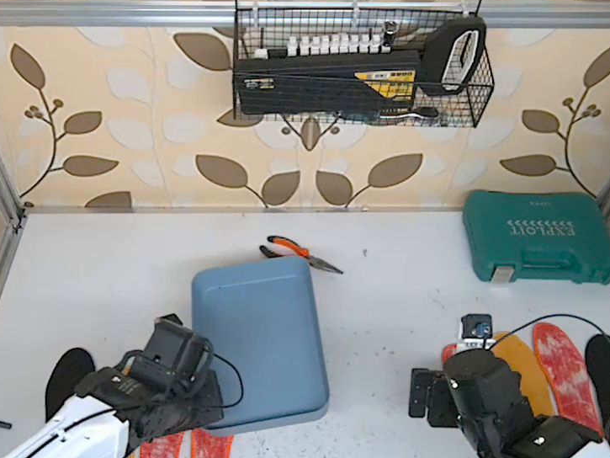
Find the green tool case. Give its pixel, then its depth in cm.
(512, 236), 112.9 cm
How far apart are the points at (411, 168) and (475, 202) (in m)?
0.142
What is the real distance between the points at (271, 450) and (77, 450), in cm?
43.6
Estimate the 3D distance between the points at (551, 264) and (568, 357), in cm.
19.1
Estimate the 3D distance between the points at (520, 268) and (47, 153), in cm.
88.7
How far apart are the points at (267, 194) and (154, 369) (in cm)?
63.6
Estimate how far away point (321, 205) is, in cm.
126.8
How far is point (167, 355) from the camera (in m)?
0.663
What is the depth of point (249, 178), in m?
1.211
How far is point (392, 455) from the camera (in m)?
0.920
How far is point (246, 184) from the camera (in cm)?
122.6
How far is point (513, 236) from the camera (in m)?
1.128
